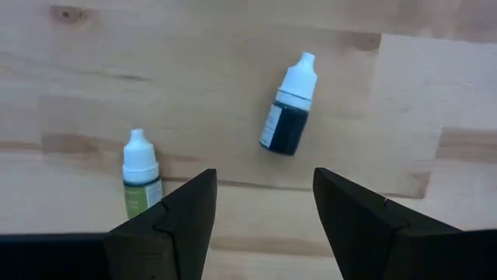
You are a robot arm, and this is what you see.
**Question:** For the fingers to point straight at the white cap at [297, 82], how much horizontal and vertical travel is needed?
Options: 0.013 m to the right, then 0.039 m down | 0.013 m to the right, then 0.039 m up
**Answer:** 0.013 m to the right, then 0.039 m up

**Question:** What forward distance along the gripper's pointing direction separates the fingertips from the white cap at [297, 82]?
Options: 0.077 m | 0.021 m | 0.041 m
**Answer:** 0.021 m

